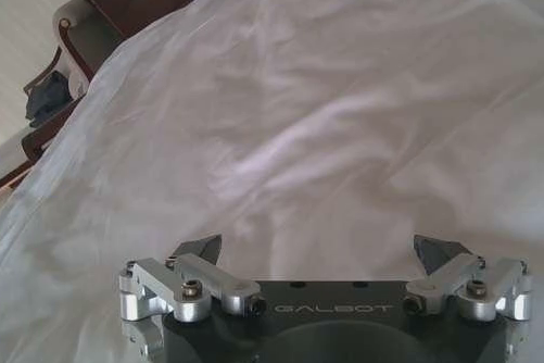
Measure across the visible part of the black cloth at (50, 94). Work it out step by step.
True size ≈ 38.7 cm
Opposite edges: (26, 114), (67, 82)
Size in the image = √((67 - 26)² + (114 - 82)²) = 52 px
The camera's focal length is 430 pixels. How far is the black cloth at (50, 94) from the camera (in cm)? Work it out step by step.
Depth = focal length × true size / size in the image = 430 × 38.7 / 52 = 320.0 cm
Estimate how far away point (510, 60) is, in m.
0.30
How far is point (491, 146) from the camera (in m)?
0.23
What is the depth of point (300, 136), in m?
0.39
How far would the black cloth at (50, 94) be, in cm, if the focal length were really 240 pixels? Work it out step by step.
Depth = focal length × true size / size in the image = 240 × 38.7 / 52 = 178.6 cm
